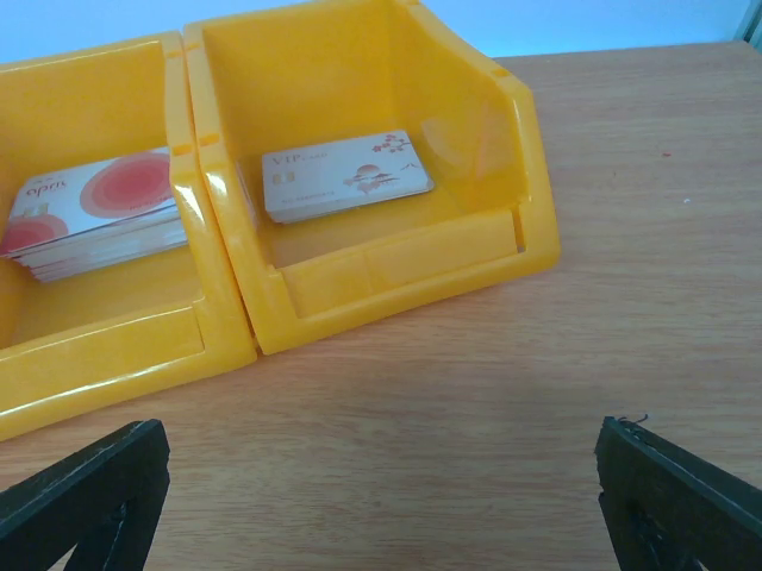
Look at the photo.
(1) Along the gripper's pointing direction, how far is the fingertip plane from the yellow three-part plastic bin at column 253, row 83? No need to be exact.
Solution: 8 inches
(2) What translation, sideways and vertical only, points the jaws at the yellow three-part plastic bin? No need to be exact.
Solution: left by 3 inches; up by 2 inches
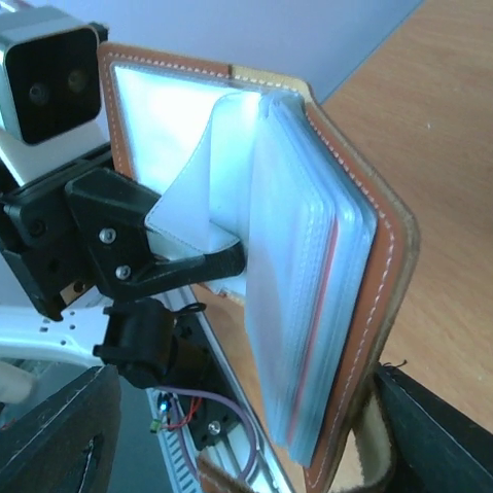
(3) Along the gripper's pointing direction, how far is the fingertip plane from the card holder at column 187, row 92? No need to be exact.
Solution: 3 inches
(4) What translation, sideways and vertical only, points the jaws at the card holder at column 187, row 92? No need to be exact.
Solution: left by 1 inch; up by 2 inches
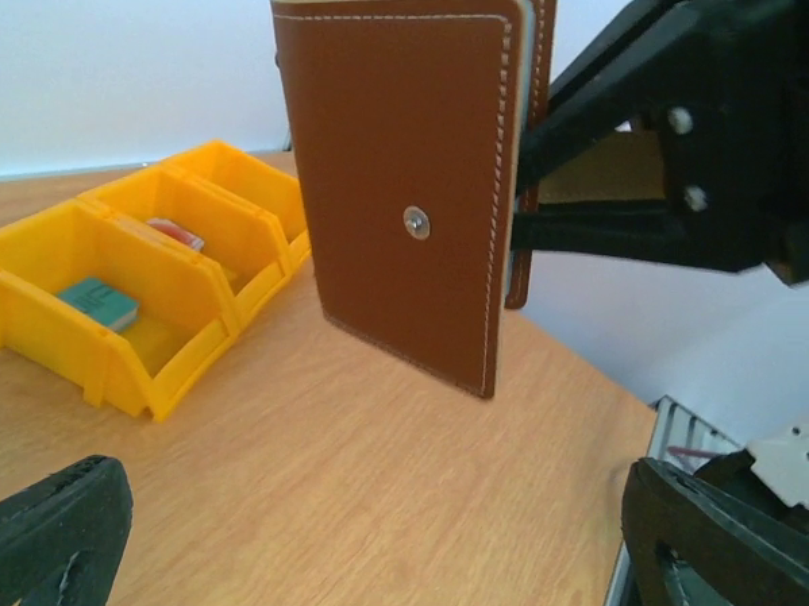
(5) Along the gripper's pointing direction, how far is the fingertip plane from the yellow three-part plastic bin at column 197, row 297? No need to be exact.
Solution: 13 inches
